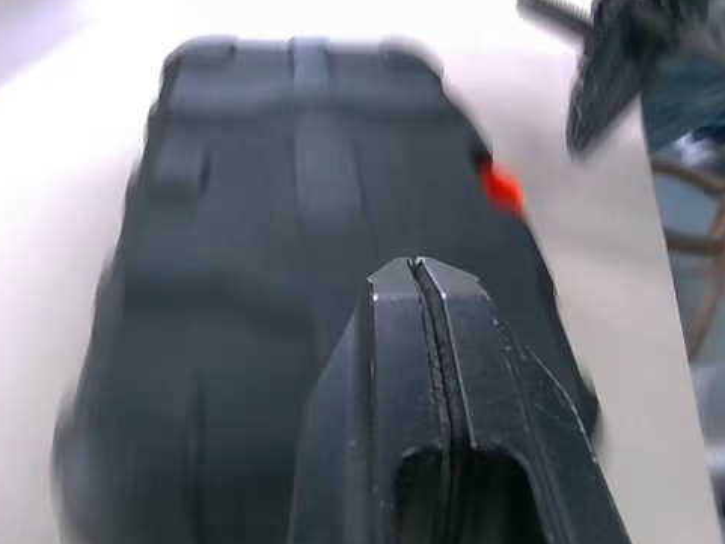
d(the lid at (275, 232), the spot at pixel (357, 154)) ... 4.9 centimeters.
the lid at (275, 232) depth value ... 18.2 centimeters.
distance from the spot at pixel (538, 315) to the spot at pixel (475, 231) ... 3.5 centimeters.
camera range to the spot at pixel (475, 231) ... 19.0 centimeters.
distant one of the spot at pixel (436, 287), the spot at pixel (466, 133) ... The spot at pixel (466, 133).
